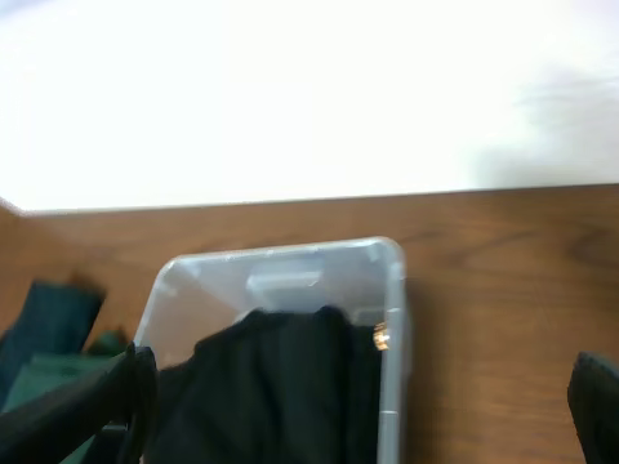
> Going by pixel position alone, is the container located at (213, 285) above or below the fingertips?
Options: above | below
above
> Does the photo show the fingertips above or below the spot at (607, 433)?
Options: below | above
above
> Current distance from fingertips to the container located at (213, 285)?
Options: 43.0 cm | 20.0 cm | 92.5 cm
43.0 cm
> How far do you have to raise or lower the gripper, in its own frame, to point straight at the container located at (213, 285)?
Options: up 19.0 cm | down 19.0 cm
down 19.0 cm
